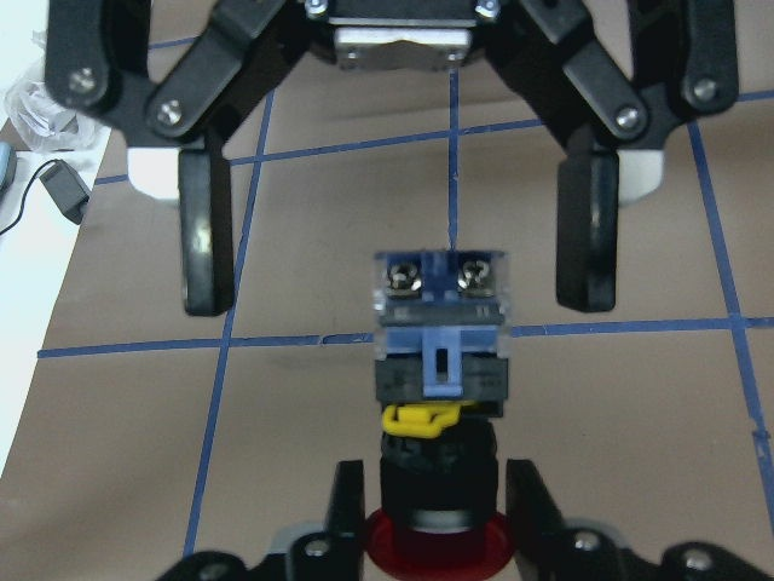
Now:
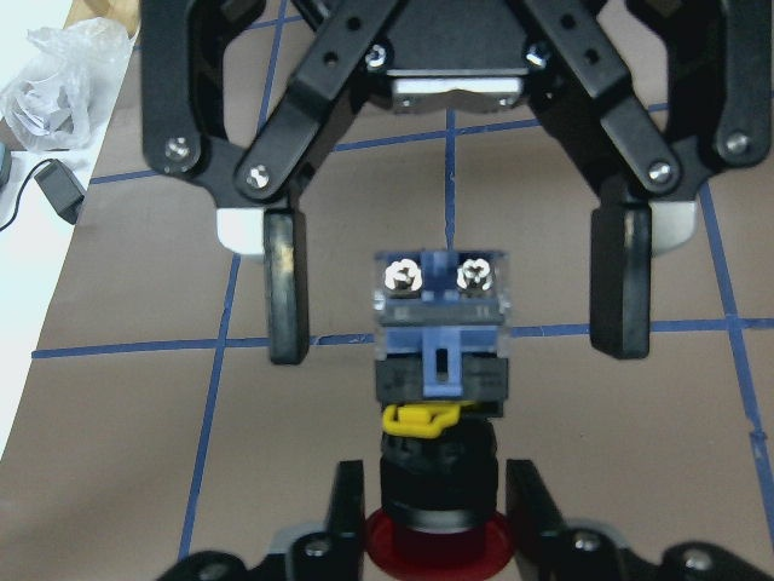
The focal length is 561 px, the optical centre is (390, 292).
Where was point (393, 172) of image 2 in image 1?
[396, 172]
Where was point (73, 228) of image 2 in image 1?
[78, 228]
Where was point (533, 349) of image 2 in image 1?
[536, 348]
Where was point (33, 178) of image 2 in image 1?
[38, 178]
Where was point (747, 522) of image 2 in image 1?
[750, 521]
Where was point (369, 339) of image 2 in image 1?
[369, 339]
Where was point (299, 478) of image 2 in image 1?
[303, 477]
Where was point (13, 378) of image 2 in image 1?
[19, 377]
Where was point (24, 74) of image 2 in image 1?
[29, 75]
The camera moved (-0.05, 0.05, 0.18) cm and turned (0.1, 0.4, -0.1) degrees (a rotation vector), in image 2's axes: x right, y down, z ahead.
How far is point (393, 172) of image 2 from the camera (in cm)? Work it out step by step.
In image 1: (396, 172)
Lens distortion: small
Corrected for the turn = (396, 172) rotated by (-0.1, -0.4, 0.1) degrees = (392, 173)
Shift in x = 392 - 393 = -1 px, too small to triangulate
Depth by eye: about 62.2 cm
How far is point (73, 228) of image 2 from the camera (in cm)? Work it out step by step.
In image 1: (78, 228)
Lens distortion: small
Corrected for the turn = (78, 228) rotated by (-0.1, -0.4, 0.1) degrees = (73, 228)
Shift in x = 73 - 73 = 0 px, too small to triangulate
Depth by eye: about 74.4 cm
